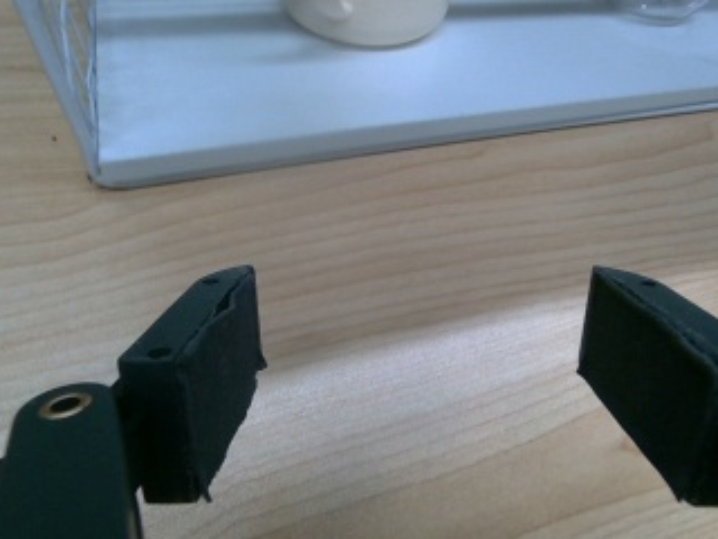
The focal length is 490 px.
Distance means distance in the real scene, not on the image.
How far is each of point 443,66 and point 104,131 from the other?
0.146 metres

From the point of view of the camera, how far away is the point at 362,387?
0.143 meters

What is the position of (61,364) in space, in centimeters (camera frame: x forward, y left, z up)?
(13.9, 8.4, -2.7)

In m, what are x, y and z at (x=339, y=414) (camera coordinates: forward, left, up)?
(0.137, 0.005, -0.041)

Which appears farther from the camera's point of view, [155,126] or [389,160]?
[389,160]

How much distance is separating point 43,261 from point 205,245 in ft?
0.164

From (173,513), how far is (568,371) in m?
0.118

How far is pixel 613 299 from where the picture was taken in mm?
87

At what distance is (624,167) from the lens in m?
0.217

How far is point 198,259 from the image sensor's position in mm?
165

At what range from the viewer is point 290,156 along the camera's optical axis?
190 mm

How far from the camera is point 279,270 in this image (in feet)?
0.542

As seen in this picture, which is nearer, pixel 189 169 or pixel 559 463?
pixel 559 463

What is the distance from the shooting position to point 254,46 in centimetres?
22.0

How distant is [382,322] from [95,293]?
0.297 feet

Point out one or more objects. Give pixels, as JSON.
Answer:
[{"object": "mug", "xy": [369, 19]}, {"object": "glass", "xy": [667, 7]}]

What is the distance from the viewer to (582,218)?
0.636ft
